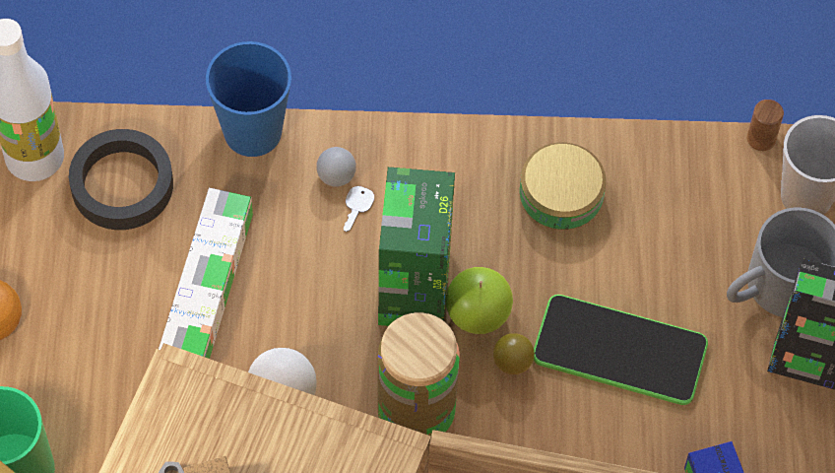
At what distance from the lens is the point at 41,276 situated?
8.033ft

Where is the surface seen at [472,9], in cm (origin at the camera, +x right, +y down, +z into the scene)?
(7.6, -31.4, 343.5)

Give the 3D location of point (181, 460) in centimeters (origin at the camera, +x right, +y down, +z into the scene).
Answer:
(-20.3, 19.2, 213.3)

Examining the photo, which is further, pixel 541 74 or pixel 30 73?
pixel 541 74

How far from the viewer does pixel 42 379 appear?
2.40 meters

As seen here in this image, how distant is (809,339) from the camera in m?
2.33

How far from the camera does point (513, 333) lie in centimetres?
239.4

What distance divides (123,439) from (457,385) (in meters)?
0.39

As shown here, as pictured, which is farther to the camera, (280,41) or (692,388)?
(280,41)

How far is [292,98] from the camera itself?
336.4cm

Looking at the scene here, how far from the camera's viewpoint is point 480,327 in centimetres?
239.1

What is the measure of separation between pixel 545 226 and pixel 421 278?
0.20 metres

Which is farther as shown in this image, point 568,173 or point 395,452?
point 568,173

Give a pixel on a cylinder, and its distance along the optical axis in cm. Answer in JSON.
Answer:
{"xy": [765, 124], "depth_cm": 248.1}

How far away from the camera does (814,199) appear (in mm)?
2445

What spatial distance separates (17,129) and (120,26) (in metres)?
1.02

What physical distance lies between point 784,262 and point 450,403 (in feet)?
1.26

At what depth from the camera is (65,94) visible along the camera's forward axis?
336.0cm
